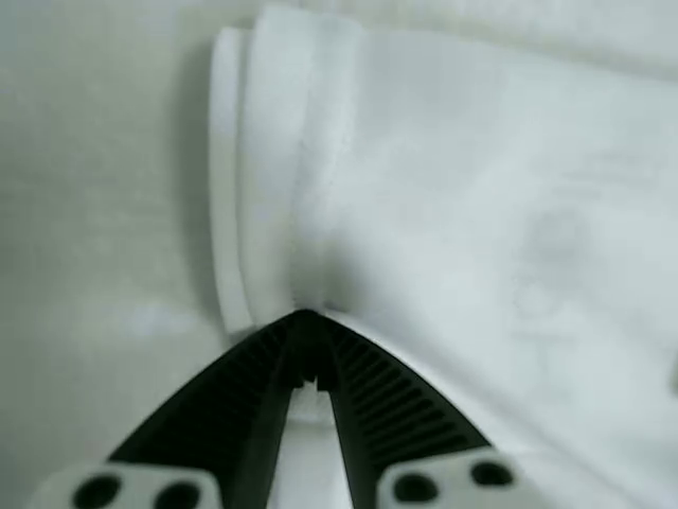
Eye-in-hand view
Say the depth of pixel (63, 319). Approx. 13.4 centimetres
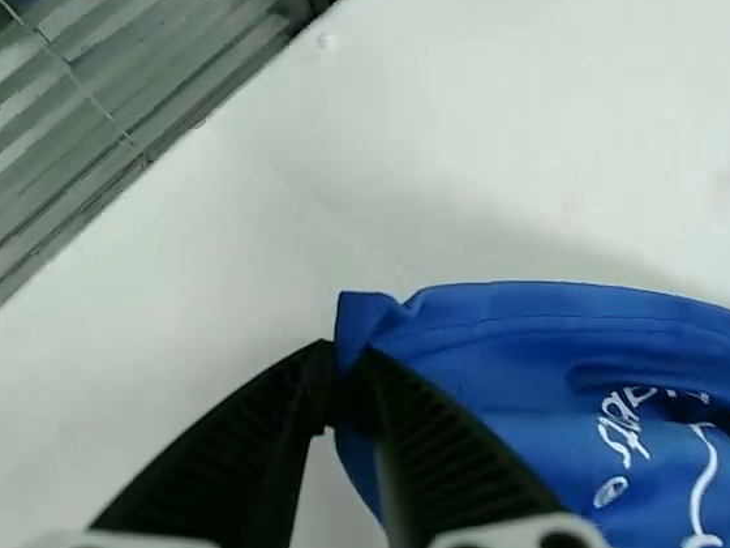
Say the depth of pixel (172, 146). Approx. 41.4 centimetres
